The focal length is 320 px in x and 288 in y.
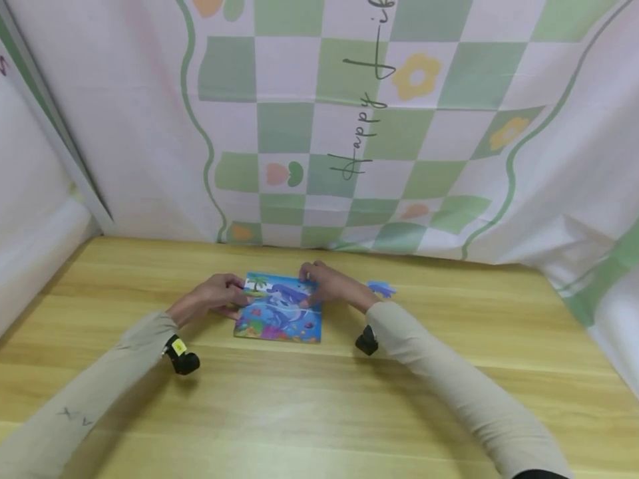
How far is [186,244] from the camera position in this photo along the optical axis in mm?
697

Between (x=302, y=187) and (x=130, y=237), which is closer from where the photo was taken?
(x=302, y=187)

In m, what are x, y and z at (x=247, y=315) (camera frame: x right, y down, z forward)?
(-0.128, 0.150, 0.553)

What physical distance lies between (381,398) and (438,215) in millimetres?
374

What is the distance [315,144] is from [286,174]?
0.249 ft

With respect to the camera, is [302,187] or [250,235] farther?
[250,235]

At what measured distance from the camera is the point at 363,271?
683 millimetres

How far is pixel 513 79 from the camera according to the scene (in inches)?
17.38

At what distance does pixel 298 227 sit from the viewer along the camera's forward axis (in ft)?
2.123

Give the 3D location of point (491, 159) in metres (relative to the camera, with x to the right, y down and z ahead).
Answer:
(0.276, -0.144, 0.550)

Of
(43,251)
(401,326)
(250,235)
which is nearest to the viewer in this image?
(401,326)

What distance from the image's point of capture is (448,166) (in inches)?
21.29

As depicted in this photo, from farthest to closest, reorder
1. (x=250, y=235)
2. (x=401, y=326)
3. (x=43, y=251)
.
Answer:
(x=250, y=235) > (x=43, y=251) > (x=401, y=326)

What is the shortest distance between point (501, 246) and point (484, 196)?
0.145 meters

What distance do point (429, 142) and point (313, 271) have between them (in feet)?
1.000

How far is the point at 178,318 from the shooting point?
1.428 ft

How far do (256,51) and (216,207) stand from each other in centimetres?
32.0

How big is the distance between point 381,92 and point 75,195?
60.4cm

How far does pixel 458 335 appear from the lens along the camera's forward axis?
582 mm

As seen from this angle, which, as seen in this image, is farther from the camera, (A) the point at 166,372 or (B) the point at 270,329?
(B) the point at 270,329

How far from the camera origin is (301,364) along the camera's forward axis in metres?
0.504

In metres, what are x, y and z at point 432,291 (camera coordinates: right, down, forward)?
(0.223, 0.115, 0.664)

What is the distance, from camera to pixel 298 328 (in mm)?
552
